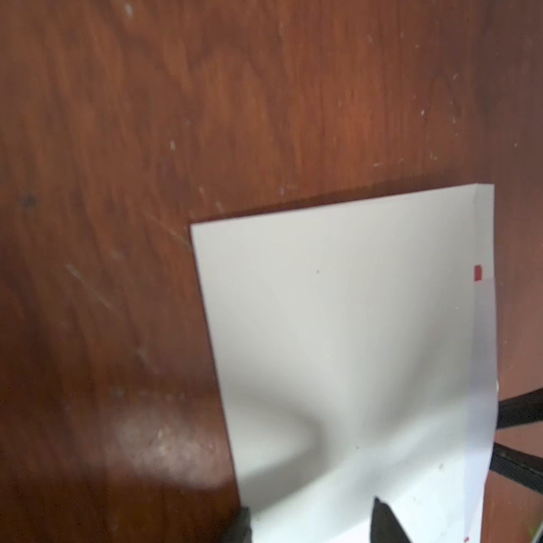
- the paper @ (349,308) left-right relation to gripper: Right.
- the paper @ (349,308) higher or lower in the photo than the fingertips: Higher.
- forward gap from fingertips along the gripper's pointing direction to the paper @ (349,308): 0.04 m.
